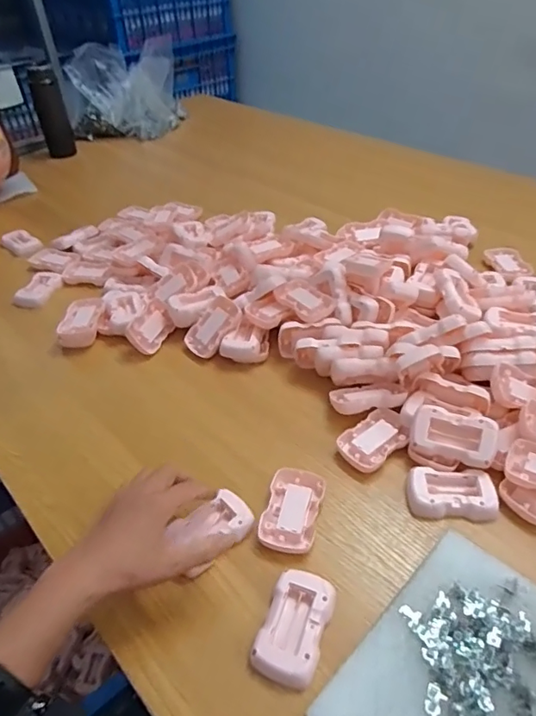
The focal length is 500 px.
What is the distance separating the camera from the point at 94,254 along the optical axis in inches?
35.99

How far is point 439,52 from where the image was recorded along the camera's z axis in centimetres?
163.8

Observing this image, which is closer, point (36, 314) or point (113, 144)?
point (36, 314)

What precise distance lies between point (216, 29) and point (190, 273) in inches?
66.24

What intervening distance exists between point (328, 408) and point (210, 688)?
0.314m

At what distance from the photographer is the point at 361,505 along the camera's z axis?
0.508 metres

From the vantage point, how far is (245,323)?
2.323 ft

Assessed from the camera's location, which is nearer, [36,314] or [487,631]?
[487,631]

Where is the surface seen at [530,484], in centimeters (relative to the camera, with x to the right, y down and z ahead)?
(25.8, 12.4, 49.1)

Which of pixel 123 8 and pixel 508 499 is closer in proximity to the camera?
pixel 508 499

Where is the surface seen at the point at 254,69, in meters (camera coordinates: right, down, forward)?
(-0.056, -1.216, 2.109)

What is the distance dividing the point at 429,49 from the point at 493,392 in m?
1.528

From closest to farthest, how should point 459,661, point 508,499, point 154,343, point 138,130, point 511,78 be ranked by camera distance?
point 459,661 → point 508,499 → point 154,343 → point 138,130 → point 511,78

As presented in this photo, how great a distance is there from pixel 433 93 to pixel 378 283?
1.338 metres

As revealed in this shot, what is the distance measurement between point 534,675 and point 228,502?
285 millimetres

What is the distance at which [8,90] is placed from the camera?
178.3cm

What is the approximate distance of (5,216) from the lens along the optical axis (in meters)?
1.046

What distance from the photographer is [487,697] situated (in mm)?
372

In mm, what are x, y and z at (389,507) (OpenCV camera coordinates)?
(123, 152, 509)

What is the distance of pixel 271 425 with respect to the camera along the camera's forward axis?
595 millimetres

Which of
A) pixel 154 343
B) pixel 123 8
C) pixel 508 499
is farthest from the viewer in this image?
pixel 123 8

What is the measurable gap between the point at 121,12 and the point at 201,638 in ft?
6.490

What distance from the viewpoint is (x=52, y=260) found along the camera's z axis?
89.2 centimetres
